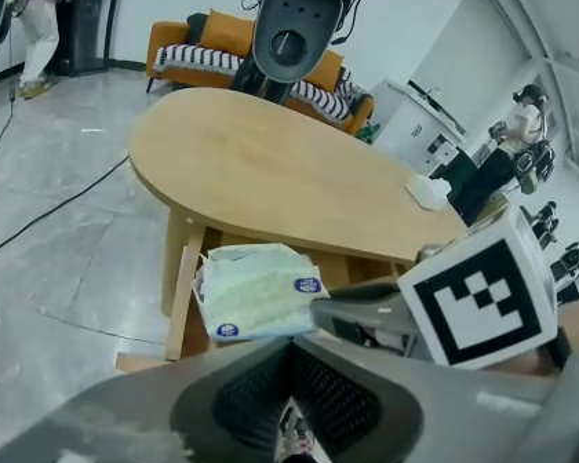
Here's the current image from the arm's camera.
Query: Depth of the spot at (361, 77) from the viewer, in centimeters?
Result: 174.2 centimeters
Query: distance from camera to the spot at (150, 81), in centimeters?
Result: 116.5 centimeters
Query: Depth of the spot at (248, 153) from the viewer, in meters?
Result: 0.315 meters
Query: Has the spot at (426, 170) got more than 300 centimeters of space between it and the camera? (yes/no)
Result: No
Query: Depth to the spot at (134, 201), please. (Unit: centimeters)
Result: 64.7 centimeters
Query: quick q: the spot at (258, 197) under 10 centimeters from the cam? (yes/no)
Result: No
